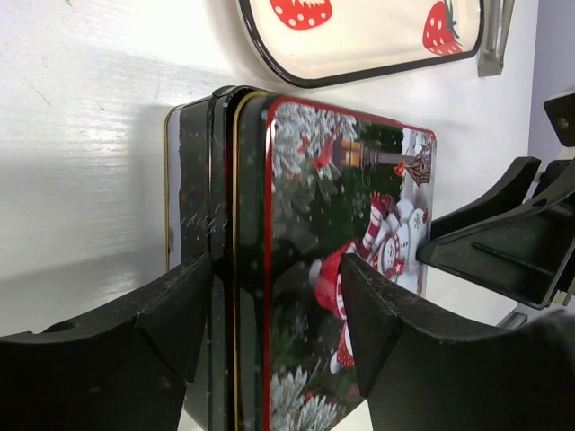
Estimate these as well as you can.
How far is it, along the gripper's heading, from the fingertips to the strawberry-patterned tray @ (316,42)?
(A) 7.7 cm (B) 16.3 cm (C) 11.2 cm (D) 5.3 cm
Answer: B
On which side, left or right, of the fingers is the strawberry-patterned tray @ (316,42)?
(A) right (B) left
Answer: A
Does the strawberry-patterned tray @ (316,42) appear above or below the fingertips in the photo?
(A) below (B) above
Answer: B
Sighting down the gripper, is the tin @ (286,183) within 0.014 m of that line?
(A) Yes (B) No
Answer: B
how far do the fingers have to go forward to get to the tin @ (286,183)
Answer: 1.7 cm.
